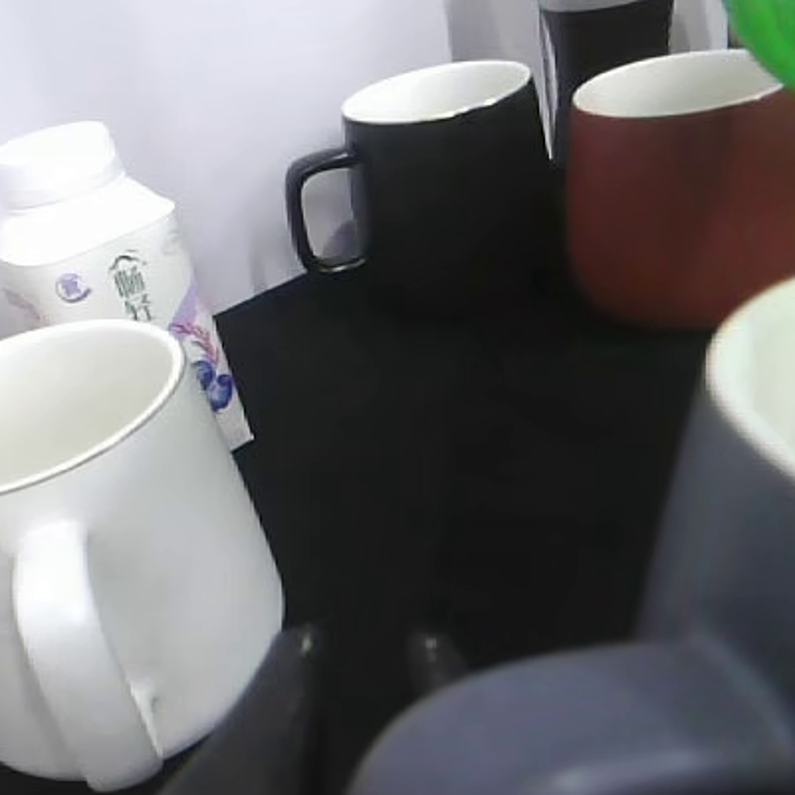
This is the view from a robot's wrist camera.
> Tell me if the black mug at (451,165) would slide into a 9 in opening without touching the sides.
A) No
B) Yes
B) Yes
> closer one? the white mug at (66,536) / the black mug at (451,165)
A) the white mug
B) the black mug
A) the white mug
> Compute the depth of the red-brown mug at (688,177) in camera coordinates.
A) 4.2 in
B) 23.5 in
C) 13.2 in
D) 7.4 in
C) 13.2 in
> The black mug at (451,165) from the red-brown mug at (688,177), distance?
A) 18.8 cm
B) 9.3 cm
B) 9.3 cm
